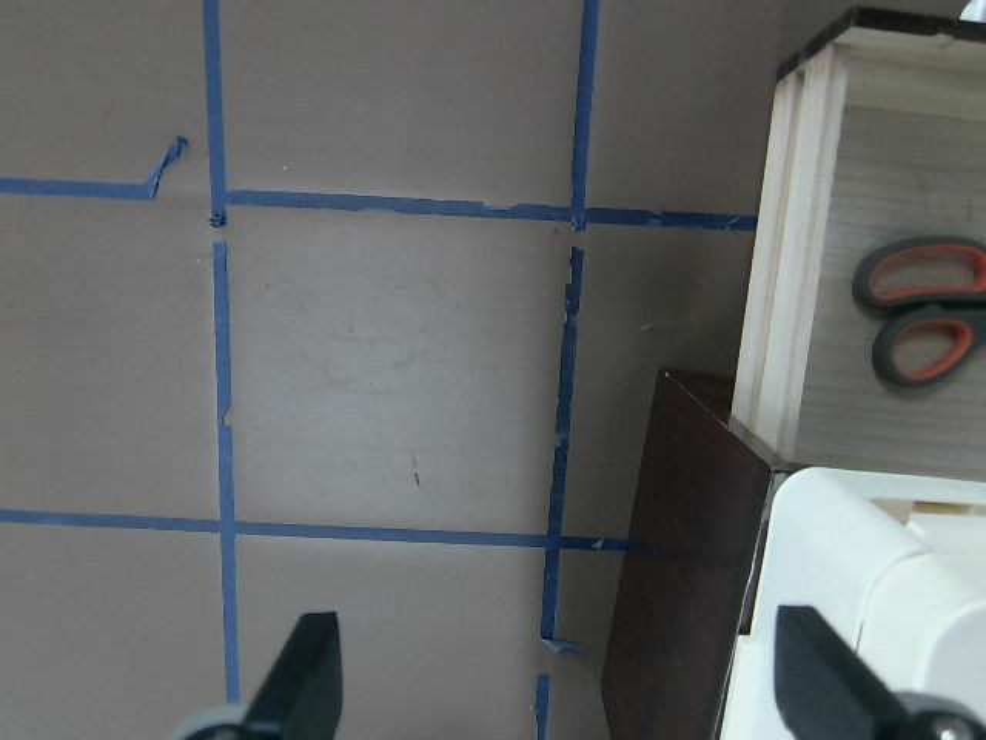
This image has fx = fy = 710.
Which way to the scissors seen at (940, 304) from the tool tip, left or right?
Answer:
For the scissors seen at (940, 304), it's right.
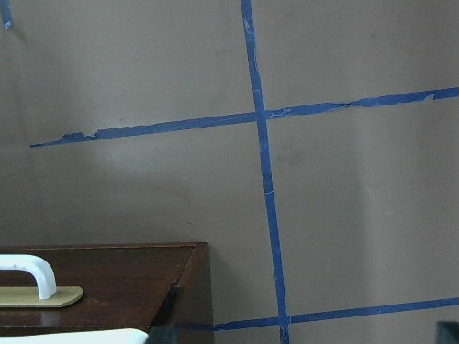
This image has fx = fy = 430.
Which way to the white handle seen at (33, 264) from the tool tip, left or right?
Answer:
For the white handle seen at (33, 264), it's left.
